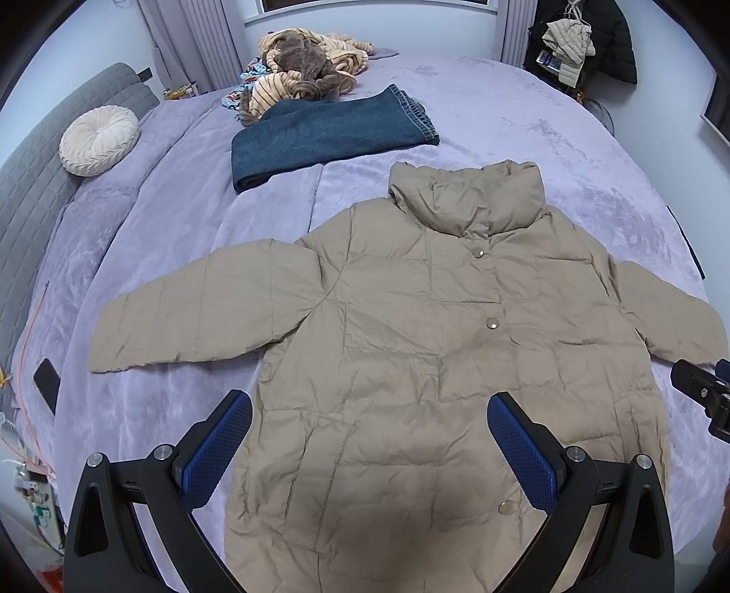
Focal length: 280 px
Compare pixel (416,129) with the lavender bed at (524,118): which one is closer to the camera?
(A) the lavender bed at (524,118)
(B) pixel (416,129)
B
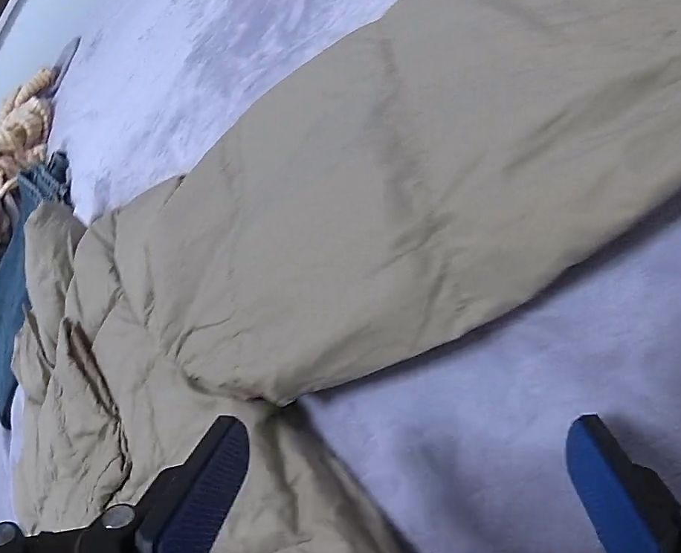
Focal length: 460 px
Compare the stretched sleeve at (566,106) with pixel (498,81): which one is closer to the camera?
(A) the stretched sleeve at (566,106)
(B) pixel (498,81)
A
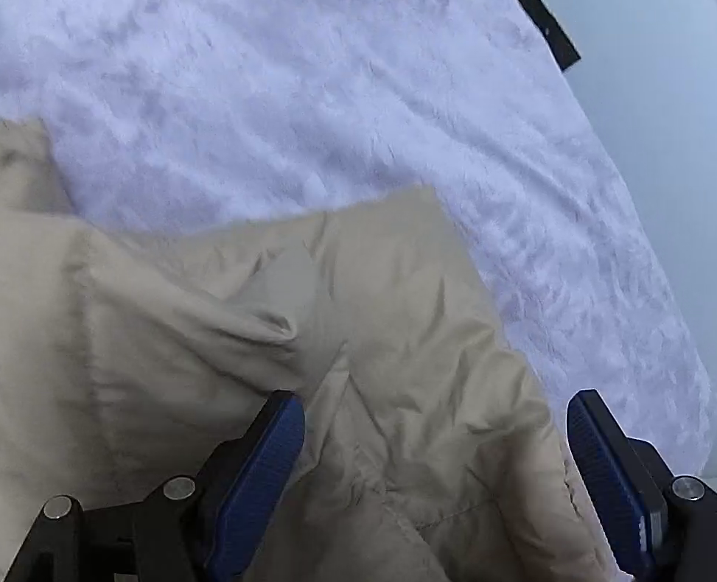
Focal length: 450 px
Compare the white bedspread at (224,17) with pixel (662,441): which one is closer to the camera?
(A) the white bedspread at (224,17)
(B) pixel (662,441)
A
